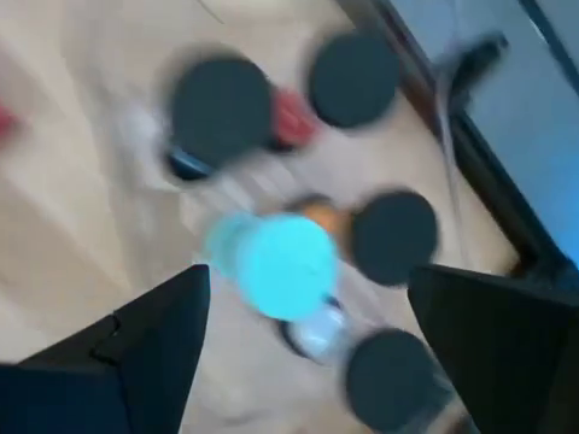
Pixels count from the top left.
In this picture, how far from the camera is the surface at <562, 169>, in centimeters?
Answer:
Its depth is about 35.4 cm.
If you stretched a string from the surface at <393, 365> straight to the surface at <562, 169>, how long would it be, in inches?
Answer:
Roughly 11.2 in.
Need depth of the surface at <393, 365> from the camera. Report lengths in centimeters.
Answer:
Approximately 18.0 cm.
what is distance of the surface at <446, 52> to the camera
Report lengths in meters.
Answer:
The surface at <446, 52> sits about 0.297 m away.
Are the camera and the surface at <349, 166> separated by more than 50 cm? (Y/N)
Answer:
N
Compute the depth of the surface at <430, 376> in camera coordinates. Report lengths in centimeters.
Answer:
Somewhere near 18.7 cm.
